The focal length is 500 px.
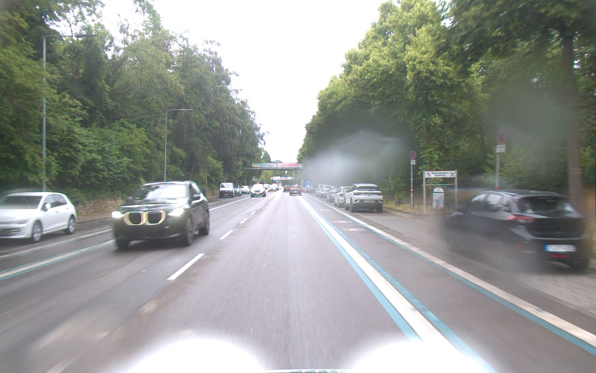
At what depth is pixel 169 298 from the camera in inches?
268

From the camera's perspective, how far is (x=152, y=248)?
12751 millimetres

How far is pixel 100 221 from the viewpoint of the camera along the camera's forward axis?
79.7 ft

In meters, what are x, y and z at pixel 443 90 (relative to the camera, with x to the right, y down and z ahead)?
(6.90, -4.36, 24.64)

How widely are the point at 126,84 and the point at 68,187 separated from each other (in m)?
17.1

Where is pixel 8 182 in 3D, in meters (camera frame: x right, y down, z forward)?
(-12.54, -0.02, 21.36)

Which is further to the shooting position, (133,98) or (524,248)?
(133,98)

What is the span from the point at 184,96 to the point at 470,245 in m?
43.7

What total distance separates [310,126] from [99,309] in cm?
6139

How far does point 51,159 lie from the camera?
2316cm

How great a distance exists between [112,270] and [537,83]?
24.0 metres

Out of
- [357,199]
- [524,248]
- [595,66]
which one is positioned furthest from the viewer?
[357,199]

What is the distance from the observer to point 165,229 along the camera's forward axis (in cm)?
1320

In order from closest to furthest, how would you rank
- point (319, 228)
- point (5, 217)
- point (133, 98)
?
point (5, 217)
point (319, 228)
point (133, 98)

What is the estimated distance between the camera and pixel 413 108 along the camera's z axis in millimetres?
25825

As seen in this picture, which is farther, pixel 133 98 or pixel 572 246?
pixel 133 98

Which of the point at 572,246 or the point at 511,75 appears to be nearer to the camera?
the point at 572,246

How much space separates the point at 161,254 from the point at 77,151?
53.6 feet

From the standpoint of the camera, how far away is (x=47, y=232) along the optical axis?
16.1 metres

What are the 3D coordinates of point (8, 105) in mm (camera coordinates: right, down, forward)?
(-11673, -2933, 19870)

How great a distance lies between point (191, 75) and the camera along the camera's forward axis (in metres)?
52.2

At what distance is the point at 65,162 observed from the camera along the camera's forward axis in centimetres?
2492

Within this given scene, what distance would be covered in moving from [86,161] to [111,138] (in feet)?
9.10
